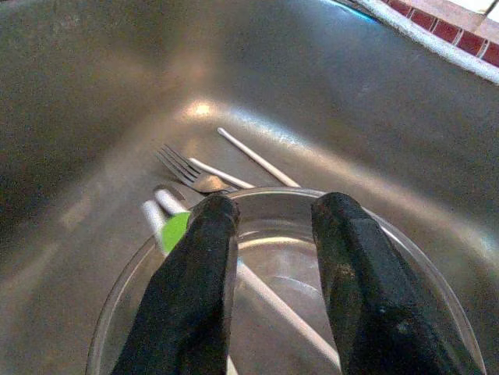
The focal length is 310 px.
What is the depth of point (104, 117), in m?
0.22
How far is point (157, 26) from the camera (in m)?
0.23
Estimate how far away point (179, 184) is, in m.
0.27
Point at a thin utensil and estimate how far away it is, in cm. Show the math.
Position in the image: (205, 183)
Edge pixels: (157, 153), (218, 191)
Size in the image = sqrt((218 - 157)^2 + (191 - 153)^2) = 72 px
Actual size: about 6.4 cm
Distance = focal length * actual size / size in the image = 310 * 6.4 / 72 = 27.6 cm
